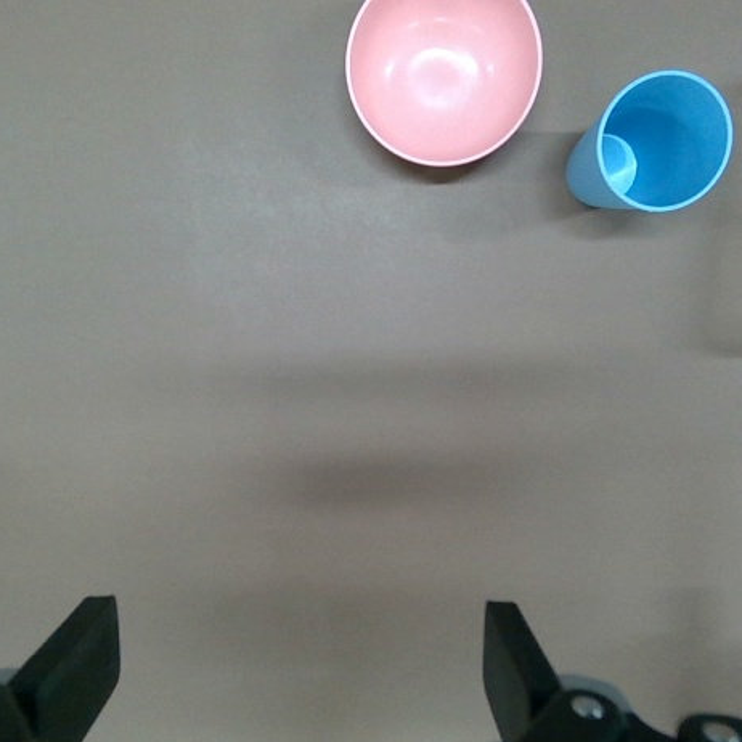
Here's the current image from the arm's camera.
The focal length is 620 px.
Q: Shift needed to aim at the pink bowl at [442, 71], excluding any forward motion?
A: For the TCP to aim directly at the pink bowl, the required in-plane correction is 3.3 in right and 10.2 in up.
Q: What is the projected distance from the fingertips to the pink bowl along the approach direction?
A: Counting only the direction the gripper points, the pink bowl is ahead of the jaw tips by 12.9 in.
